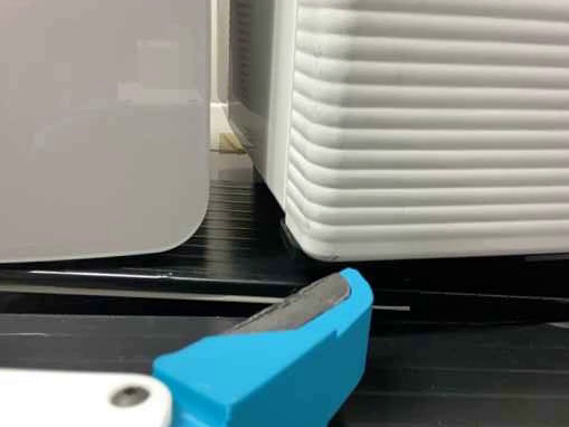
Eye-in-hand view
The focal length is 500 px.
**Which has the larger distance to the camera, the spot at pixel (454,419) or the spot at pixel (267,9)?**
The spot at pixel (267,9), it's more distant.

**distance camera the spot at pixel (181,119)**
Around 26.2 centimeters.

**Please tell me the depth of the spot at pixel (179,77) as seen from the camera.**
The camera is 25.3 centimeters from the spot at pixel (179,77).

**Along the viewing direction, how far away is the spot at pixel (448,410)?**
21.4 centimeters or so.

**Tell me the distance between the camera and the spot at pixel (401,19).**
About 20.5 centimeters.

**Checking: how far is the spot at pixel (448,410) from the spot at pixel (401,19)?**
That's roughly 16.4 centimeters.

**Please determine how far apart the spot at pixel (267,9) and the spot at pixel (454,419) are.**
About 23.2 centimeters.

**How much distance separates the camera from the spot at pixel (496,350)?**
The depth is 25.9 centimeters.

